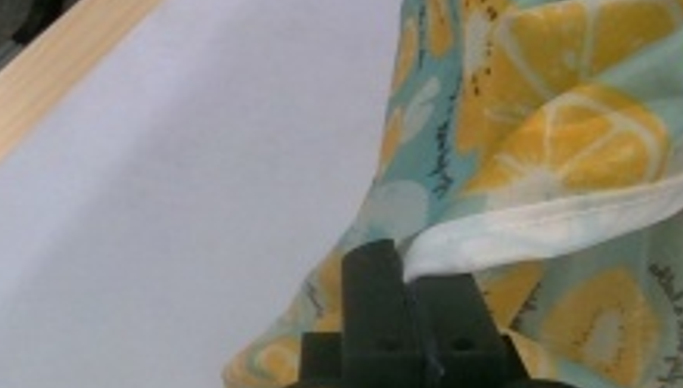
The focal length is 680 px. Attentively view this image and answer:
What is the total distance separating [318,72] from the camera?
48.1cm

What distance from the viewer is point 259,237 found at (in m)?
0.402

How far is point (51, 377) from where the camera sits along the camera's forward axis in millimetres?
347

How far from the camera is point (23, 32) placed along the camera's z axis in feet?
4.594

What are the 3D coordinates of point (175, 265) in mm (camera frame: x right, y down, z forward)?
(-97, 42, 388)

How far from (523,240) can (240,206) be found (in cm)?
32.1

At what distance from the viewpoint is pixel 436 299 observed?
3.66 inches

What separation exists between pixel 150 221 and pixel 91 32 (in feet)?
0.608

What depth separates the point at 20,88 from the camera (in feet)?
1.566

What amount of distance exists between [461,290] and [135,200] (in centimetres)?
34.8

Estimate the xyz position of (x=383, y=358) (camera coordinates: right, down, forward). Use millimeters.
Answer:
(5, 20, 80)

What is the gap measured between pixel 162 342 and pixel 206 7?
267mm

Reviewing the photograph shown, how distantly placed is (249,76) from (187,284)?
16.4 centimetres

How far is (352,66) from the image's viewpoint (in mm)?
485

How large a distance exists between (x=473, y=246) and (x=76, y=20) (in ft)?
1.619

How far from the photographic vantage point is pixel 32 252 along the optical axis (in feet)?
1.273

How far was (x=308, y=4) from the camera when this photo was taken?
0.520 m

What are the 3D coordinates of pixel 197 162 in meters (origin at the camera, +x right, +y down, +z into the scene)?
(-0.092, -0.019, 0.432)
